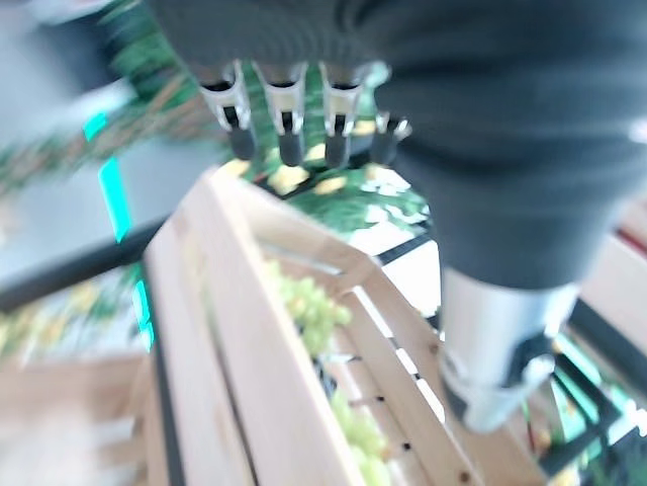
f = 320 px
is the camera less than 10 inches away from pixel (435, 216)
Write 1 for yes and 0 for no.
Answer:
1
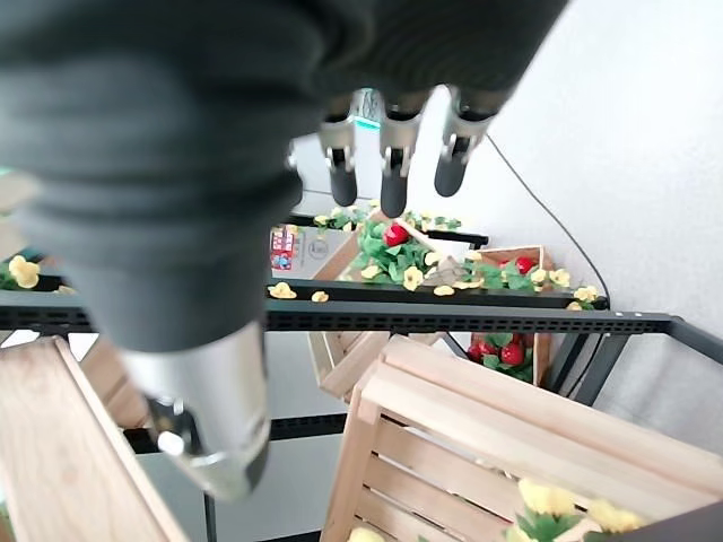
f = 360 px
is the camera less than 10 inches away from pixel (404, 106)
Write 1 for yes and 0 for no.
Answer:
1
